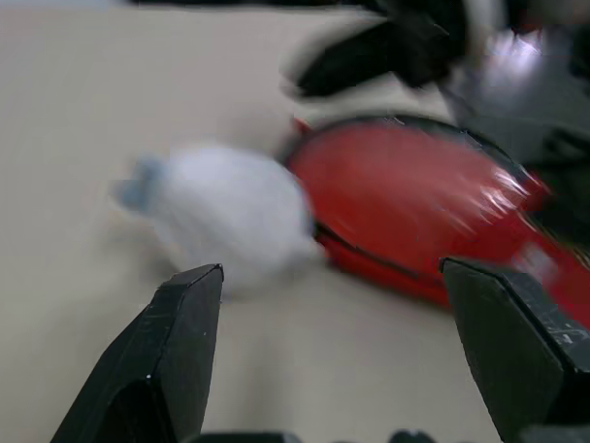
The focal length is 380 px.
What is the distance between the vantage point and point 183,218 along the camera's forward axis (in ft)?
0.55

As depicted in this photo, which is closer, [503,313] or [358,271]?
[503,313]

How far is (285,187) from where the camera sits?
19.3 centimetres

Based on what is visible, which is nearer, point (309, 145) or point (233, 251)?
point (233, 251)

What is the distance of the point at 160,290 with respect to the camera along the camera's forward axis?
7.8 cm

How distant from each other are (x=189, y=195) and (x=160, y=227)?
21 mm

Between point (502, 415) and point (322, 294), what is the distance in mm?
131

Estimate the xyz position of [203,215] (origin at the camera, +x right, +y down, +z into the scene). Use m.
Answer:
(-0.040, -0.003, 0.165)

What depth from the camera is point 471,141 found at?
269mm

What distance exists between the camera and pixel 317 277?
0.21 meters

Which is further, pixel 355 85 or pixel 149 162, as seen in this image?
pixel 355 85

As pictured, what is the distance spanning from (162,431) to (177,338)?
0.050ft

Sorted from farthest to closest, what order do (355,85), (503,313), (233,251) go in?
1. (355,85)
2. (233,251)
3. (503,313)

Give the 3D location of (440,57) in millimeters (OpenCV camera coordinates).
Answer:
(81, -92, 213)

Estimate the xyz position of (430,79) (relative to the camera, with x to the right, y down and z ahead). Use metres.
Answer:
(0.081, -0.085, 0.228)

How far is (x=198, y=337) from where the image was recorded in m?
0.08

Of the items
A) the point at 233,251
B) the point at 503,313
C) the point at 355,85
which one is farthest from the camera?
the point at 355,85

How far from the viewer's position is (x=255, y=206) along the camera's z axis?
0.18 meters

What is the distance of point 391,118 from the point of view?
0.924ft

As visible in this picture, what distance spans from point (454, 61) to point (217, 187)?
0.15 metres

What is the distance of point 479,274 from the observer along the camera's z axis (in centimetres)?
8.4

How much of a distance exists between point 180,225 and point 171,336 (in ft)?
0.35

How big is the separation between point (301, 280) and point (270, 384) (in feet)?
0.20
